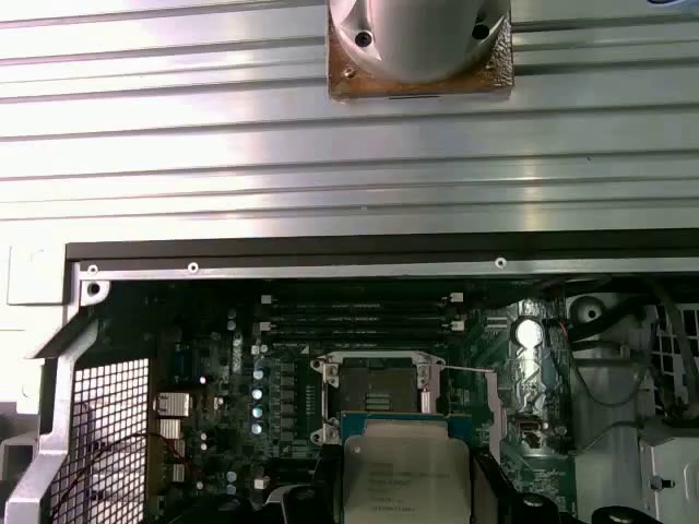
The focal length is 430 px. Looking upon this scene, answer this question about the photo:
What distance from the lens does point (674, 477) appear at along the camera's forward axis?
0.861 ft

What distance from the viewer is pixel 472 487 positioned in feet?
0.451
